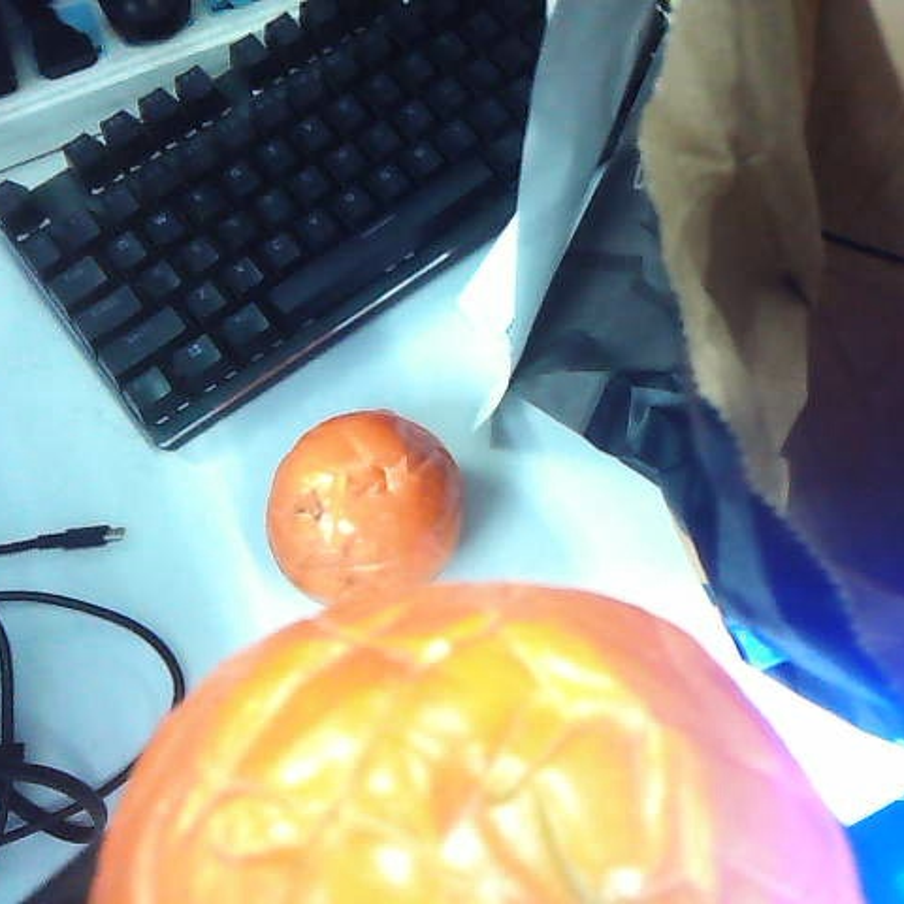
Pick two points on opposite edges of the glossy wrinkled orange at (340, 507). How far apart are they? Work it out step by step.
Physical size ≈ 7.3 cm
Edge pixels: (269, 522), (460, 482)
Apparent size = √((460 - 269)² + (522 - 482)²) = 195 px
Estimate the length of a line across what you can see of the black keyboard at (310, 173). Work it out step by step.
Physical size ≈ 13.8 cm
Edge pixels: (230, 53), (394, 299)
Apparent size = √((394 - 230)² + (299 - 53)²) = 296 px
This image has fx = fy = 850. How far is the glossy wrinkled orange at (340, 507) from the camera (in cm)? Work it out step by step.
Depth = focal length · physical size / apparent size = 850 · 7.3 / 195 = 31.8 cm
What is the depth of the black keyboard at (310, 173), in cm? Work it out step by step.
Depth = focal length · physical size / apparent size = 850 · 13.8 / 296 = 39.6 cm
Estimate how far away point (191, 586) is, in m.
0.371
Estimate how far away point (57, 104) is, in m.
0.406
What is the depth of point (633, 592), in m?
0.377
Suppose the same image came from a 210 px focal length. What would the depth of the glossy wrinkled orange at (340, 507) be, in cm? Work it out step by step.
Depth = focal length · physical size / apparent size = 210 · 7.3 / 195 = 7.9 cm
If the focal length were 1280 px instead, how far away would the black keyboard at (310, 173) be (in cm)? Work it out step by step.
Depth = focal length · physical size / apparent size = 1280 · 13.8 / 296 = 59.7 cm
